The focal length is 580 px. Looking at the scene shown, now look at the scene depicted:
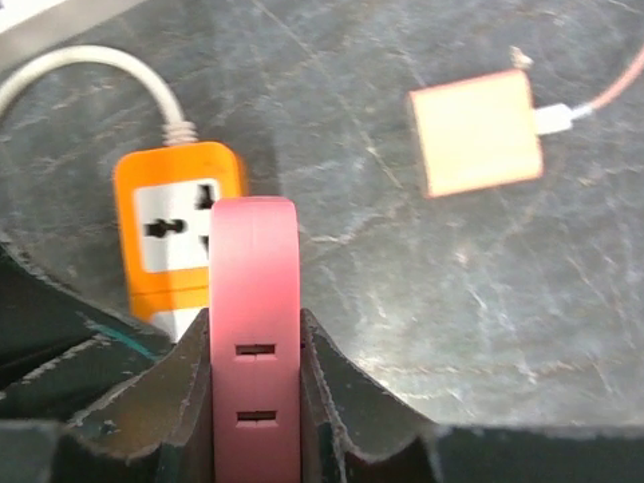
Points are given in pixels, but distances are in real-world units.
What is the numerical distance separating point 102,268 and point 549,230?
0.19m

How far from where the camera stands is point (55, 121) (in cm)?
25.1

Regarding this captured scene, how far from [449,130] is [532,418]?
128 millimetres

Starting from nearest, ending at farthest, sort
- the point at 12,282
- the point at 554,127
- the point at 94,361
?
the point at 12,282, the point at 94,361, the point at 554,127

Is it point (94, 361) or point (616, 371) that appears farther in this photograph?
point (616, 371)

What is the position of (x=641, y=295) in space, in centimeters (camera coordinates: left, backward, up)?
(-13.2, -25.2, -2.2)

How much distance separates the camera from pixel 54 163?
0.825 feet

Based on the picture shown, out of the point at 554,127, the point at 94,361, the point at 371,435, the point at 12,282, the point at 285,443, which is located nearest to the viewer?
the point at 371,435

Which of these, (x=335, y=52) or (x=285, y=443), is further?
(x=335, y=52)

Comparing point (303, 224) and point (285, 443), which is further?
point (303, 224)

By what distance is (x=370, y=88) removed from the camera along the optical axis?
0.25 metres

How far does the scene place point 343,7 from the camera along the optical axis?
0.817ft

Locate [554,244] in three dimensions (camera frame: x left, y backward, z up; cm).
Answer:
(-9.6, -25.1, -0.1)

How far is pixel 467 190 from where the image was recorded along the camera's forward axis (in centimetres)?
25.1

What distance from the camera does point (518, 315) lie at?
0.828 ft

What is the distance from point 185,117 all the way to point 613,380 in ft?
0.70

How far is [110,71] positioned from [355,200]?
0.12 meters

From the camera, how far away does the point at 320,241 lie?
252mm

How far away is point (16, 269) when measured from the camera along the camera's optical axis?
0.16 meters

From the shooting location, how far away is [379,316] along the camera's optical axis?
25.3cm

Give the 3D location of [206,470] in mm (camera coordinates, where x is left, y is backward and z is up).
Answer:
(19, -91, -37)

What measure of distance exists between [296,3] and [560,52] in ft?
0.36

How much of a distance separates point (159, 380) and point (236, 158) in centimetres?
14.5
